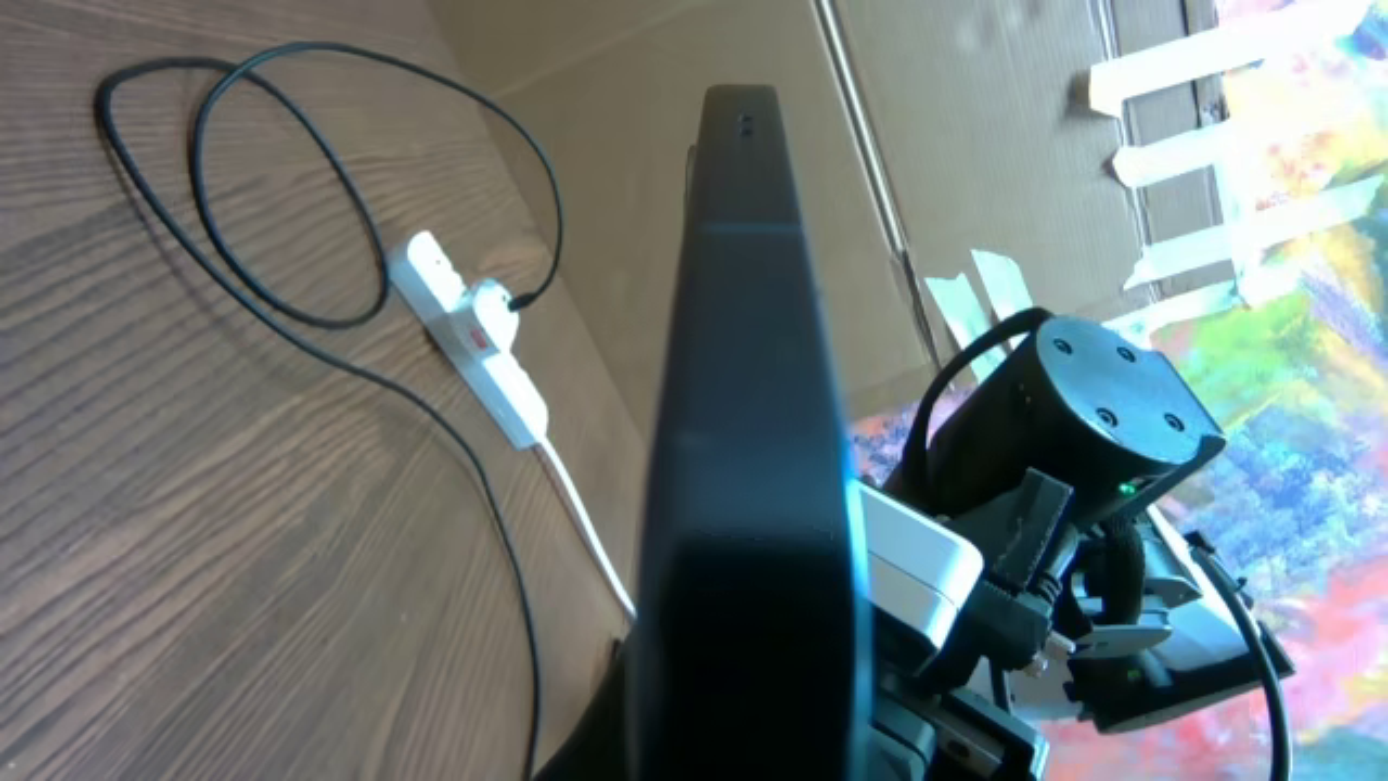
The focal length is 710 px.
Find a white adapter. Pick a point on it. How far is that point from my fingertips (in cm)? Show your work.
Where the fingertips would meet: at (688, 641), depth ≈ 9.5 cm
White adapter: at (465, 313), depth ≈ 54.8 cm
Forward = object depth - fingertip depth = 54.8 - 9.5 = 45.3 cm
Right of the fingertips ≈ -17.9 cm
Down from the fingertips ≈ -9.5 cm
Distance = √(forward² + right² + down²) = √(45.3² + (-17.9)² + (-9.5)²) = 49.6 cm
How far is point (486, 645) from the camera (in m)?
0.484
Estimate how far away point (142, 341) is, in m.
0.317
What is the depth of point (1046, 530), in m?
0.155
